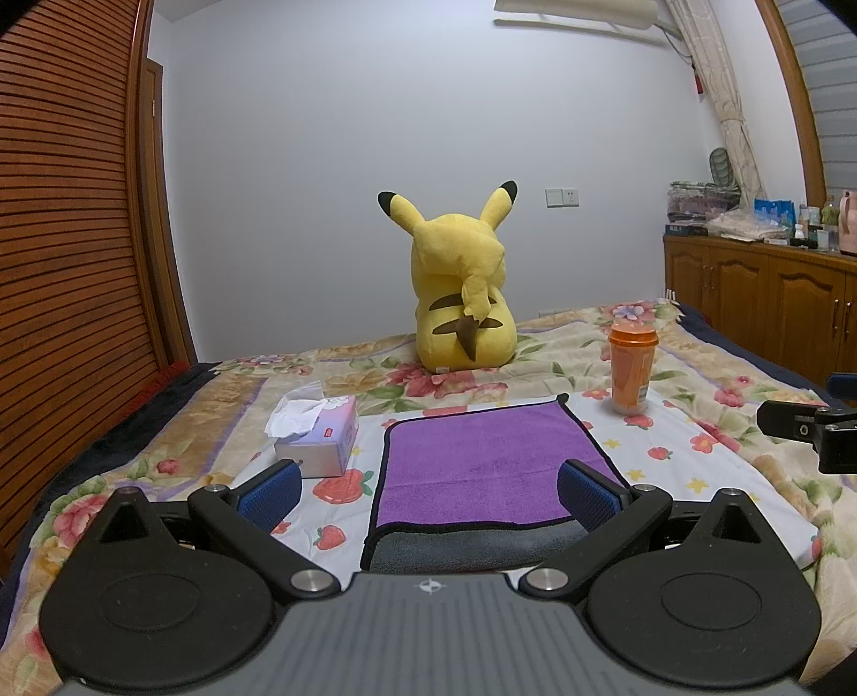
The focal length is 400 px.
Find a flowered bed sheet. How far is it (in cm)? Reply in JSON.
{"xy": [563, 354], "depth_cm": 92.4}
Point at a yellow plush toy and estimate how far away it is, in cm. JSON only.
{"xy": [465, 325], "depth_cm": 83.5}
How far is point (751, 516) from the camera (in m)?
0.067
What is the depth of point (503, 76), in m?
1.523
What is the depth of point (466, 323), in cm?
83.3
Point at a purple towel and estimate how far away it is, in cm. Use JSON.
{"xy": [474, 469], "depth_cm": 49.3}
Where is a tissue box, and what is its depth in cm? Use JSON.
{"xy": [322, 450], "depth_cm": 50.0}
